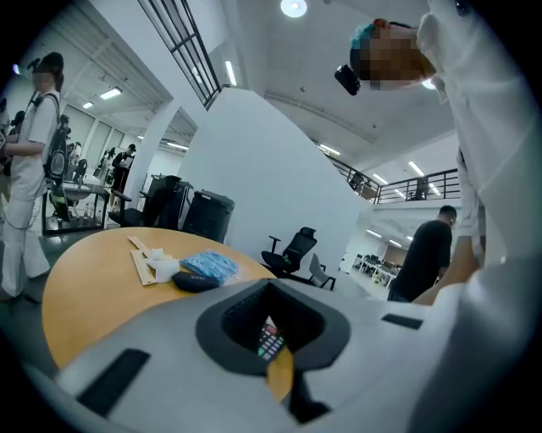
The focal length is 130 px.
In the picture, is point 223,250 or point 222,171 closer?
point 223,250

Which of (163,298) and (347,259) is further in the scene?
(347,259)

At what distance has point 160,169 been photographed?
12.206 ft

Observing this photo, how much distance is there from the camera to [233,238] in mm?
2246

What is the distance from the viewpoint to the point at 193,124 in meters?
2.021

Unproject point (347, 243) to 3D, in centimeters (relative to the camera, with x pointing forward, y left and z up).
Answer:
(237.6, -157.2, -55.9)

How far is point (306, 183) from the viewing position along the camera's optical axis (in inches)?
90.26

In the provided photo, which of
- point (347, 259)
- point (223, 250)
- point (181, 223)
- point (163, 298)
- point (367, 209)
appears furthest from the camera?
point (347, 259)

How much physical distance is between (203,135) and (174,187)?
1.604 meters

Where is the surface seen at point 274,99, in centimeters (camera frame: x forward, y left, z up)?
(413.8, -14.4, 478.4)

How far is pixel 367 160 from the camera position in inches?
186.83

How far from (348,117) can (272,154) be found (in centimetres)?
429.7

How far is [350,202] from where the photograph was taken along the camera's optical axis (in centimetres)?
235.4

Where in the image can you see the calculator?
[271,342]

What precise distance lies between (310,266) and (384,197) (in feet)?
16.359

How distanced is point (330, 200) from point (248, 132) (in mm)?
2076

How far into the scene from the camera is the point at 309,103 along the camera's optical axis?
3.929 m

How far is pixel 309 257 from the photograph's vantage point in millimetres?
2390
